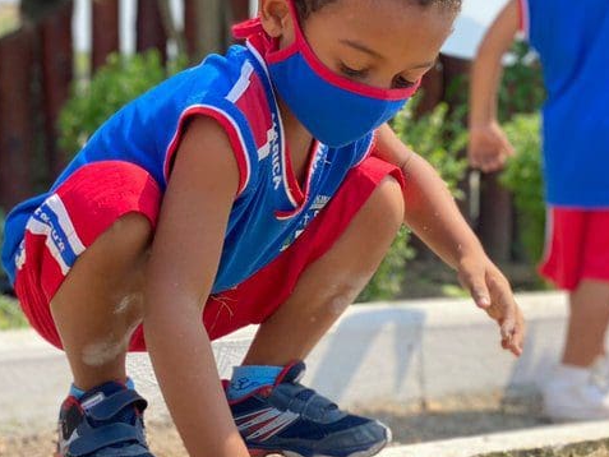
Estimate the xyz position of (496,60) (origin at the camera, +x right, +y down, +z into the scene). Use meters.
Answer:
(0.64, -0.56, 4.19)

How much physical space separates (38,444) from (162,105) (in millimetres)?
1547

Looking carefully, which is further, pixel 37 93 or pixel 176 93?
pixel 37 93

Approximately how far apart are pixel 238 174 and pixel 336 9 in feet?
1.03

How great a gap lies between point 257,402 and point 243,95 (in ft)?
2.41

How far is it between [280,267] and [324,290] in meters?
0.10

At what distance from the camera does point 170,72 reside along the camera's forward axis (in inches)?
252

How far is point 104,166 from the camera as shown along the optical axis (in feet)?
7.19

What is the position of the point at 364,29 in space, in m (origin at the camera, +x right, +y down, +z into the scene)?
(0.10, -0.32, 2.01)

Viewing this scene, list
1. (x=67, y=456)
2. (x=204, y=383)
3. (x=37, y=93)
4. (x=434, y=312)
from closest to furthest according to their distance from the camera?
(x=204, y=383) → (x=67, y=456) → (x=434, y=312) → (x=37, y=93)

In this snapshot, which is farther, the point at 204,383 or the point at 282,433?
the point at 282,433

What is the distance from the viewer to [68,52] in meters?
6.81

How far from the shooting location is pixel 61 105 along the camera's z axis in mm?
6820

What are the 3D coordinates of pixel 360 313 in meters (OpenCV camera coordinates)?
(0.18, 0.28, 4.05)

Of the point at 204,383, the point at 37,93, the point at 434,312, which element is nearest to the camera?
the point at 204,383

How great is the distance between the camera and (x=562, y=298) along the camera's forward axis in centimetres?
462

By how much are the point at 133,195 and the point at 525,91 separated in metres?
4.77

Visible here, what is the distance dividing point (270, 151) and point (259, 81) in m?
0.12

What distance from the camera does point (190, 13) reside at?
6.73 metres

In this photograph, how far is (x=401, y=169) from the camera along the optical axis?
2.63 m

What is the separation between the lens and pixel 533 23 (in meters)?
4.20

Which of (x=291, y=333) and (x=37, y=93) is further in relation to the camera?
(x=37, y=93)

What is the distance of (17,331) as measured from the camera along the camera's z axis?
3.86m
